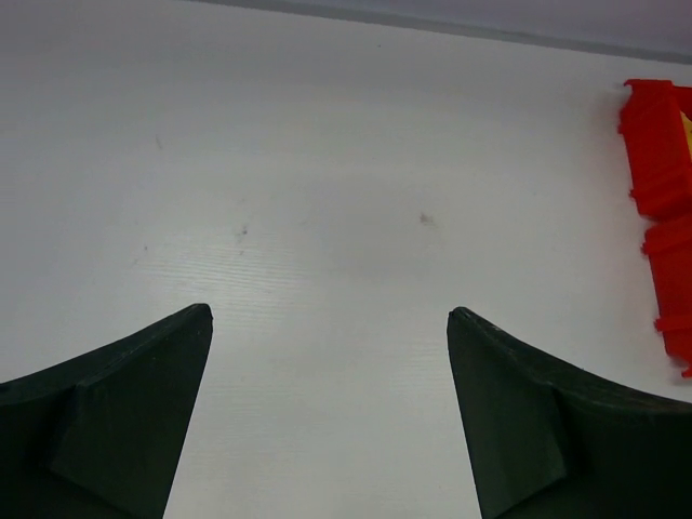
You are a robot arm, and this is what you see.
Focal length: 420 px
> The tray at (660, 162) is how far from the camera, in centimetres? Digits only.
46.9
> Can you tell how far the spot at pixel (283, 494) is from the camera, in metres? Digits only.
0.370
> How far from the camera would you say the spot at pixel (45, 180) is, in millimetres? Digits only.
415
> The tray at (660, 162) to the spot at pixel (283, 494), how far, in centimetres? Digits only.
52.8
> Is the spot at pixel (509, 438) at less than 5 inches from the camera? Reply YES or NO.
YES
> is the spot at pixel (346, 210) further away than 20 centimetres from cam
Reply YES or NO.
YES
